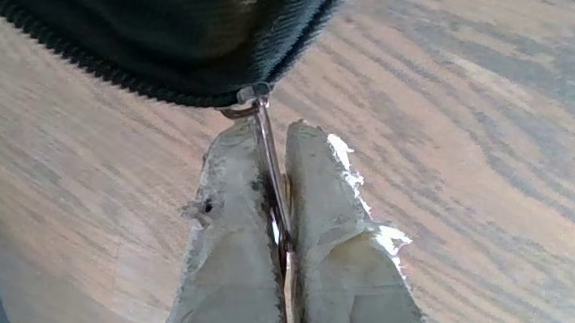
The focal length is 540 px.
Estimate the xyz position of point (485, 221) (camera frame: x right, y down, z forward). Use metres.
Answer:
(0.108, 0.033, 0.307)

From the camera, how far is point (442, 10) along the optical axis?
24.0 centimetres

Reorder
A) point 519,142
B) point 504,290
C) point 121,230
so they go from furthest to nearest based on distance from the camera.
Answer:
point 121,230
point 504,290
point 519,142

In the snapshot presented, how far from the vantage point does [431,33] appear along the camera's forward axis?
24.8 centimetres

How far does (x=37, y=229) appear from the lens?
484mm

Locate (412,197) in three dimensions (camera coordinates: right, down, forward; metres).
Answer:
(0.070, 0.021, 0.313)

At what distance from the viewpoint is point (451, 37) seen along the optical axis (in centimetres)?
24.7

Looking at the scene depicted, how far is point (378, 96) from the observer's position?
277 mm

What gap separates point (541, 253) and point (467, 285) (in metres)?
0.05

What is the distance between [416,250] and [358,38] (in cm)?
14.5

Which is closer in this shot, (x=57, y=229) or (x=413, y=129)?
(x=413, y=129)

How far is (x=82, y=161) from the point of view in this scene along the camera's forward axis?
1.292 feet

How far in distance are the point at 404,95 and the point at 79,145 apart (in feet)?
0.78

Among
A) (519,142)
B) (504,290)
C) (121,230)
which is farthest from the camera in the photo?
(121,230)

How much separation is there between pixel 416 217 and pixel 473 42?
4.49 inches

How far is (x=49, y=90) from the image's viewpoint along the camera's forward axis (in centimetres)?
35.4

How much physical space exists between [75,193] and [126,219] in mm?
48

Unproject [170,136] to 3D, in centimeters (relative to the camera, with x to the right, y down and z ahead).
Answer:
(-7.7, -1.6, 34.5)

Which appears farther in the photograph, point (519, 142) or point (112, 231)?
point (112, 231)

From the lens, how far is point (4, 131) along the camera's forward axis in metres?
0.40

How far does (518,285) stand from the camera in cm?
33.0

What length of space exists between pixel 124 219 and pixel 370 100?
24.0 centimetres

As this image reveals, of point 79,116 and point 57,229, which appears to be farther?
point 57,229
